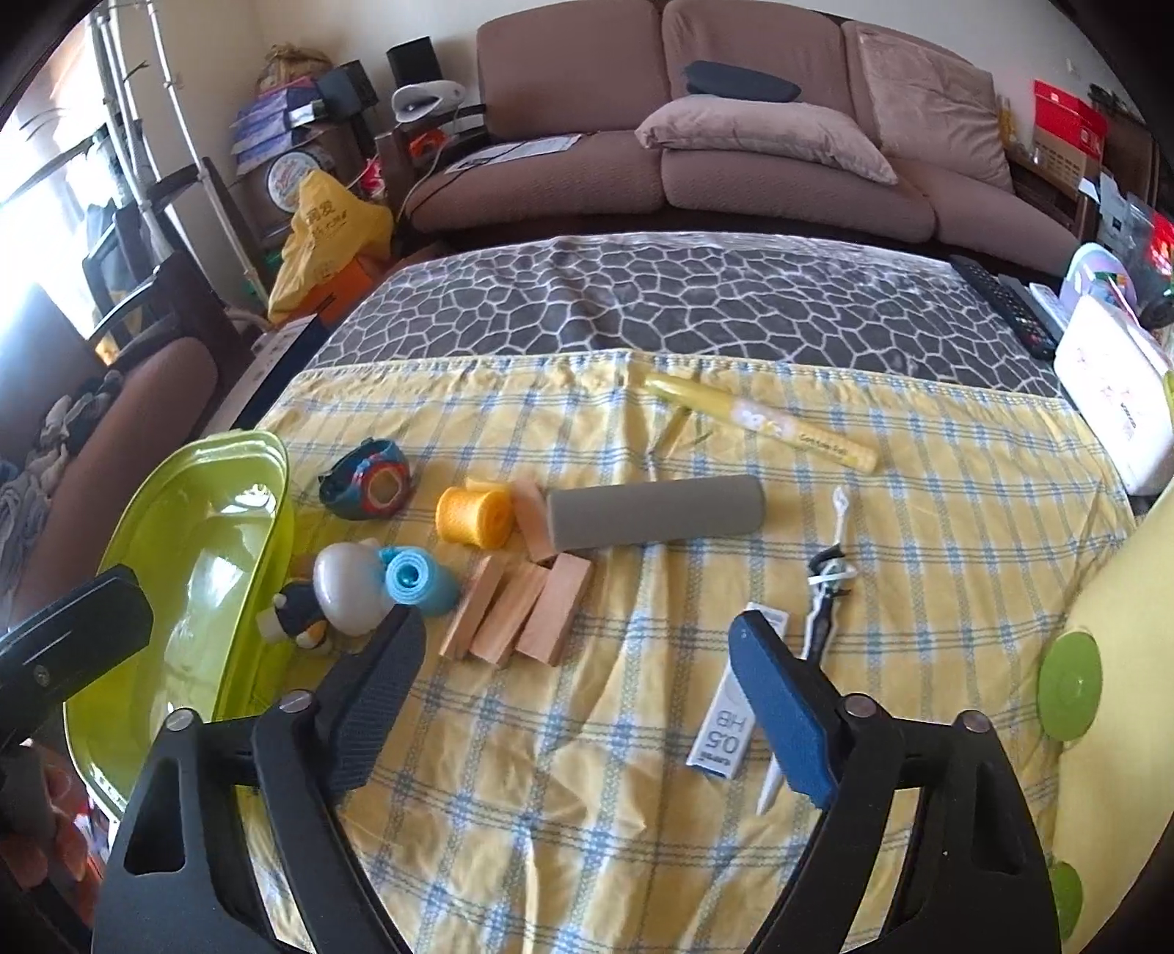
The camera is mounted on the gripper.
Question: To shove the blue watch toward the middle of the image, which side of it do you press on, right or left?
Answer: left

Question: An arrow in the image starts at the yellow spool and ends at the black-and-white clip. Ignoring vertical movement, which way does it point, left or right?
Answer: right

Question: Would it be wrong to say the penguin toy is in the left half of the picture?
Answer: no

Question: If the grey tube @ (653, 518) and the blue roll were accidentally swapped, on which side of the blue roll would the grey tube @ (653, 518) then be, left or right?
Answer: left

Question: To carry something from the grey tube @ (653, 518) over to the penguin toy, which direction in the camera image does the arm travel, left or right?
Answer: left

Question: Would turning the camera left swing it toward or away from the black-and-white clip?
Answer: away from

